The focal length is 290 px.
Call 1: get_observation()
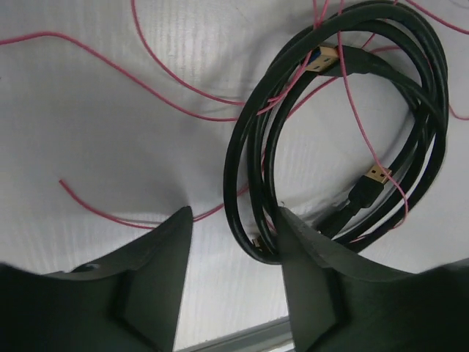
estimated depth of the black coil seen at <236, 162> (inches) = 5.1
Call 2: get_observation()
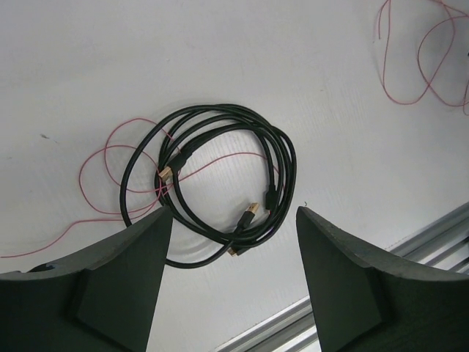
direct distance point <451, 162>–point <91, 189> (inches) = 18.4
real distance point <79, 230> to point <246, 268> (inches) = 6.9
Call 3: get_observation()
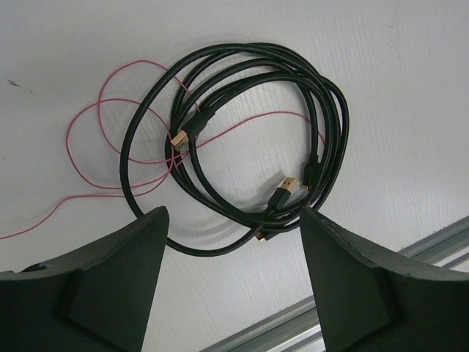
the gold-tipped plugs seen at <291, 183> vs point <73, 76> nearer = point <73, 76>
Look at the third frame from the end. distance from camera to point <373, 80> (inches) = 6.4
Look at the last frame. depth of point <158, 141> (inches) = 8.6
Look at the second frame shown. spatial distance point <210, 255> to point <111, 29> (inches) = 9.6
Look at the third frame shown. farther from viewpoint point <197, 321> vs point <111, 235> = point <197, 321>
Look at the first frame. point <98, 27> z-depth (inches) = 4.0
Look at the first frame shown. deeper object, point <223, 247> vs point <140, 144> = point <223, 247>
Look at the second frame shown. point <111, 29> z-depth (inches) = 10.6
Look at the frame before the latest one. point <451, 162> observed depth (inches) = 16.0
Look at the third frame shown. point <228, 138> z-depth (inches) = 9.2
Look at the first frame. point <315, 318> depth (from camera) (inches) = 3.0
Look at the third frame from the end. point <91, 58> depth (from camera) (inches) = 4.1
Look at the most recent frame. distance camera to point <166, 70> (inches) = 8.2
